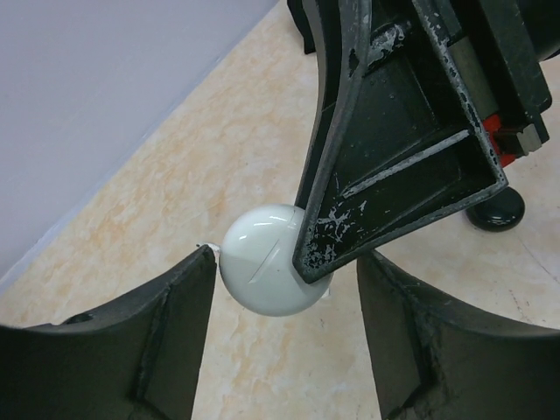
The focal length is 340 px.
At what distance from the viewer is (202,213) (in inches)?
18.69

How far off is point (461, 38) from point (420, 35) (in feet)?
0.046

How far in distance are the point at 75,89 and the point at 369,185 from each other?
565 millimetres

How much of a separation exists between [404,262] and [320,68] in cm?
24.1

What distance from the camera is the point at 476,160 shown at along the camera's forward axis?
0.116 meters

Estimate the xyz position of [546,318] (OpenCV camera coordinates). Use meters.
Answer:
(0.211, 0.087, 0.272)

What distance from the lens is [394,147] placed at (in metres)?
0.122

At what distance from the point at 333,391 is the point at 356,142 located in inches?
10.25

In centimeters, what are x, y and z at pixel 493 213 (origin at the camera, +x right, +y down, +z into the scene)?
(19.1, 0.2, 31.0)

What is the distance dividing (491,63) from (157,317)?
12.4 cm

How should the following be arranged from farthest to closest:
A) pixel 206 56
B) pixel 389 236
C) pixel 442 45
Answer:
pixel 206 56, pixel 389 236, pixel 442 45

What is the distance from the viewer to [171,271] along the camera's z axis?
0.114 meters

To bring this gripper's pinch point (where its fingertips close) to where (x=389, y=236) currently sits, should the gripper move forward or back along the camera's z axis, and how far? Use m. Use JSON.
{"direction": "back", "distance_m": 0.023}

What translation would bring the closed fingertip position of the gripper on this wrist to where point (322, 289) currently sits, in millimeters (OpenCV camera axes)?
(15, 14, -7)

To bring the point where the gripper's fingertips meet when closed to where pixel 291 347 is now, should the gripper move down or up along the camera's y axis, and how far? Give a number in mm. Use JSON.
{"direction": "down", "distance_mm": 116}

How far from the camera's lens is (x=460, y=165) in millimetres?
123

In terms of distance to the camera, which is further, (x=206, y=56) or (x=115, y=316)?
(x=206, y=56)

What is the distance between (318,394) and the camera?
0.305 metres

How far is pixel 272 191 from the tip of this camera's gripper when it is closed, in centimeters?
30.3

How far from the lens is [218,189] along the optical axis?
0.489 metres

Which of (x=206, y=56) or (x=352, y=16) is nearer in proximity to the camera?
(x=352, y=16)

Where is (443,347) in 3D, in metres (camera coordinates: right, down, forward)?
(0.031, 0.027, 0.066)

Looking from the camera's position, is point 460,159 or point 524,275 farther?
point 524,275

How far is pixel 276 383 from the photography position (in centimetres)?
32.4

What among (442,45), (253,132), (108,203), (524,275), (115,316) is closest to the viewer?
(115,316)

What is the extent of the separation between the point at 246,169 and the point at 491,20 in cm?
40.7

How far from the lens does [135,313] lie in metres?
0.077
